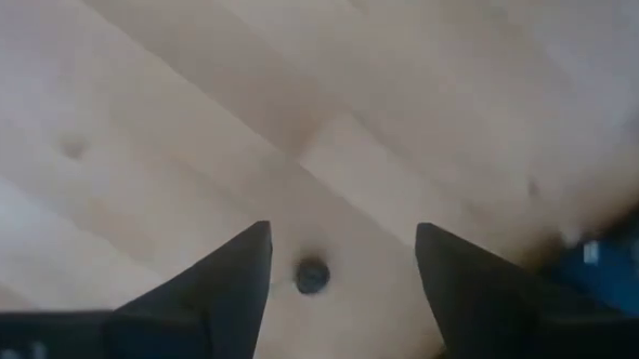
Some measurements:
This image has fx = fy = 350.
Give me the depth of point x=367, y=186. About 23.1 centimetres.
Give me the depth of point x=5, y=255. About 26.7 centimetres.
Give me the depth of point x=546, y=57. About 19.7 centimetres.
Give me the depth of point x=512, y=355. About 6.2 centimetres.
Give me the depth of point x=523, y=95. About 20.5 centimetres.
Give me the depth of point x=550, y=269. About 24.1 centimetres.
